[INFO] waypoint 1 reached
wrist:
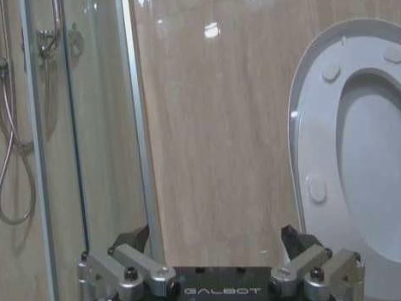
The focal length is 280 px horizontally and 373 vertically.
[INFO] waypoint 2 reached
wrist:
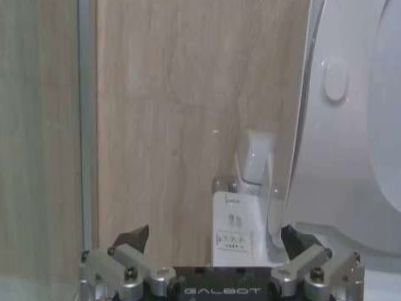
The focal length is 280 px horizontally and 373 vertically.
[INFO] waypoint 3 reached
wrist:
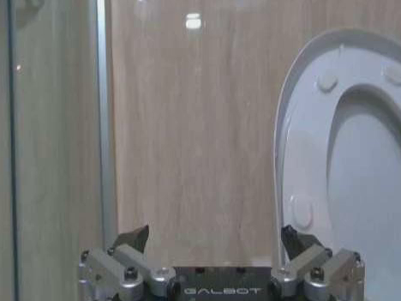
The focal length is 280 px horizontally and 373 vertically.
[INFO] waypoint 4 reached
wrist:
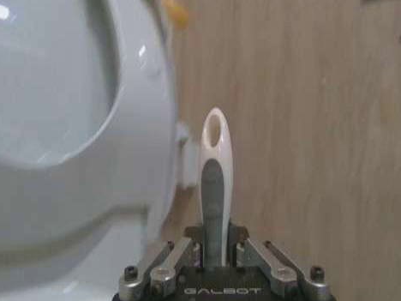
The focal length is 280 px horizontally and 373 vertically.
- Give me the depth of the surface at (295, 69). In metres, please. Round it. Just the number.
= 0.63
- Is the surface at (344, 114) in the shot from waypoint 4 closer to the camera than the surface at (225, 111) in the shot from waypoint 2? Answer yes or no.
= Yes.
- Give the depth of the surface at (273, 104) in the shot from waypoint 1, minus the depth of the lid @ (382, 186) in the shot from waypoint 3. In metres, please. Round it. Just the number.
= 0.35
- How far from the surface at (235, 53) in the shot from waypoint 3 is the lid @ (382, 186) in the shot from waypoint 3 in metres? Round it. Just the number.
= 0.46
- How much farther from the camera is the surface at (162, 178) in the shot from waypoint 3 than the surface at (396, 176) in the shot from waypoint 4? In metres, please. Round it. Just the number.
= 0.30
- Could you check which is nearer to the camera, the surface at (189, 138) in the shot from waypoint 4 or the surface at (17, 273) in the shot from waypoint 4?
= surface at (17, 273) in the shot from waypoint 4
